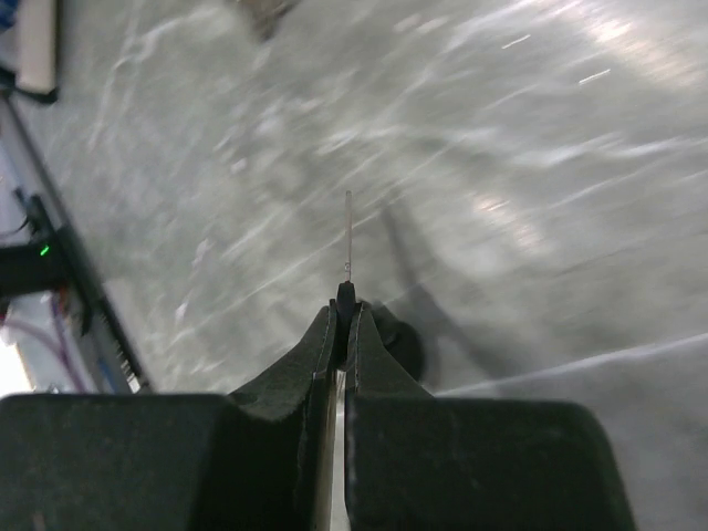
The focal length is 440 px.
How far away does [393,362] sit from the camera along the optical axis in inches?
3.72

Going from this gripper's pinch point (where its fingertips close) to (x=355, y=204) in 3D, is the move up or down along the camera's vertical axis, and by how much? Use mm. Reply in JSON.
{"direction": "up", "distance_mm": 43}

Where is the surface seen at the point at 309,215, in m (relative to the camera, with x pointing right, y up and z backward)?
(-0.025, 0.022, -0.201)

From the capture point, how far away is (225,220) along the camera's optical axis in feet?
0.83

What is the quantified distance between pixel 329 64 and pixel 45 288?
0.49 metres

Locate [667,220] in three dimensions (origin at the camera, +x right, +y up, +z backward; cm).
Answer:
(7.7, 1.1, -10.8)

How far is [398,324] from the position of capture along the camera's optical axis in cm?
17.5

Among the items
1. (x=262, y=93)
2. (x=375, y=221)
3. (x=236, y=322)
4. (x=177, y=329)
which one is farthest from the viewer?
(x=177, y=329)

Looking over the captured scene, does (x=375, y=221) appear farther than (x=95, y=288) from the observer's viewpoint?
No

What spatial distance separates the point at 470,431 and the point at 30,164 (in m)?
0.71

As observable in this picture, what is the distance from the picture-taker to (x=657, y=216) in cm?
11.0

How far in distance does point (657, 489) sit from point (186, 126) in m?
0.28

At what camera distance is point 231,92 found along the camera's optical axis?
0.742 feet

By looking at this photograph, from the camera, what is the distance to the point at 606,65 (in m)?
0.11

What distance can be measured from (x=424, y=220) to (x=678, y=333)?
0.272ft

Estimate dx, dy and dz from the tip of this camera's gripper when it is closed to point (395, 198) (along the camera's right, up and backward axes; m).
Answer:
(0.018, 0.043, -0.016)

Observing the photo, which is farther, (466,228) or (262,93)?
(262,93)

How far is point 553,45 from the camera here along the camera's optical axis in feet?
0.39

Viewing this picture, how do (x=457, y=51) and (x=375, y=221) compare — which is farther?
(x=375, y=221)

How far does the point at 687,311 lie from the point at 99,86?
415 mm

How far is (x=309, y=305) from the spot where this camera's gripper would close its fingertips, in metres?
0.07

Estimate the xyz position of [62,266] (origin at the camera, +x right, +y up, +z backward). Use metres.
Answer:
(-0.352, -0.004, -0.506)

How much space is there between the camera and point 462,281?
0.499 ft

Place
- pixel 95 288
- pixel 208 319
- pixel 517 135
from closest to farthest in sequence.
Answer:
pixel 517 135, pixel 208 319, pixel 95 288

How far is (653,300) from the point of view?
0.372 feet

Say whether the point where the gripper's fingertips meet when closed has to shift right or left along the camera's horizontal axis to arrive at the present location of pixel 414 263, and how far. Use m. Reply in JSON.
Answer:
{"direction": "right", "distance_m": 0.025}

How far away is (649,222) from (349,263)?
0.357ft
